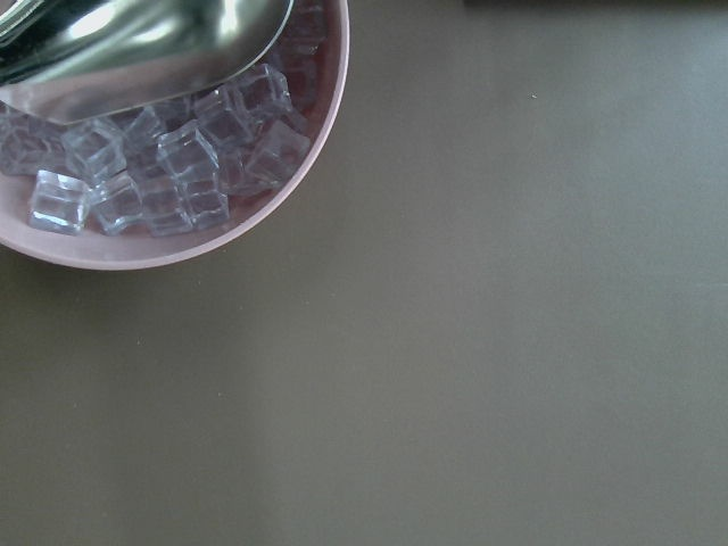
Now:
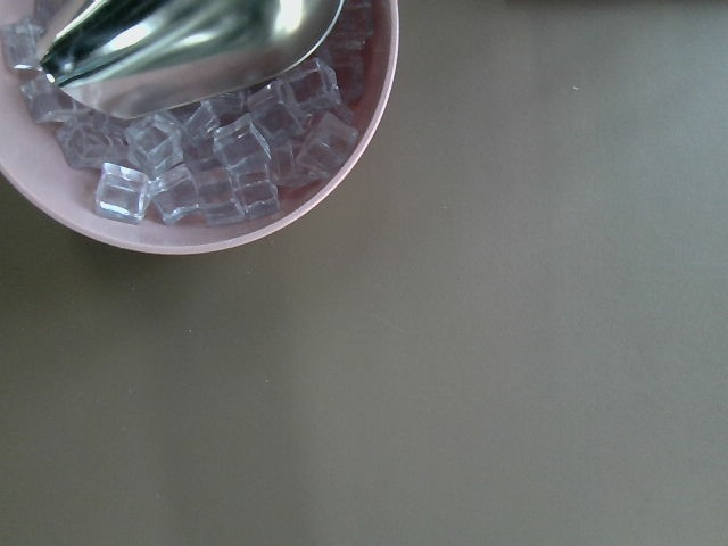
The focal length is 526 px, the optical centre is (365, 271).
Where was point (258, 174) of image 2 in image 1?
[206, 183]
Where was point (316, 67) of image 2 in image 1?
[265, 73]
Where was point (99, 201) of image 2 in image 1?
[33, 212]
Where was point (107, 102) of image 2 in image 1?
[42, 107]
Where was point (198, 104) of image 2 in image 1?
[140, 109]
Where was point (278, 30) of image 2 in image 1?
[223, 33]
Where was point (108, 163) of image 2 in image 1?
[44, 170]
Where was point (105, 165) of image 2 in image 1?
[40, 173]
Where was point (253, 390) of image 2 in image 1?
[205, 405]
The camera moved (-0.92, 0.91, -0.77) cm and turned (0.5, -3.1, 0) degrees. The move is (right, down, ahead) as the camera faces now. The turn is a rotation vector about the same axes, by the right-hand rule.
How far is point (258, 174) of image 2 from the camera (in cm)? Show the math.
Same point in image 1: (206, 183)
Lens distortion: small
With the camera's turn undone = (206, 183) rotated by (-0.5, 3.1, 0) degrees = (237, 189)
Disparity in x = 237 - 258 = -21 px
Pixels from centre = 237 - 365 = -128 px
Depth = (focal length * move right - pixels from centre * move ahead) / disparity = (526 * (-0.92) - (-128) * (-0.77)) / (-21) = (-483.92 - 98.56) / (-21) = -582.48 / (-21) = 27.7 cm
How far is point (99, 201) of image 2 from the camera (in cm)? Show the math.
Same point in image 1: (33, 212)
Lens distortion: small
With the camera's turn undone = (33, 212) rotated by (-0.5, 3.1, 0) degrees = (72, 218)
Disparity in x = 72 - 99 = -27 px
Pixels from centre = 72 - 365 = -293 px
Depth = (focal length * move right - pixels from centre * move ahead) / disparity = (526 * (-0.92) - (-293) * (-0.77)) / (-27) = (-483.92 - 225.61) / (-27) = -709.53 / (-27) = 26.3 cm
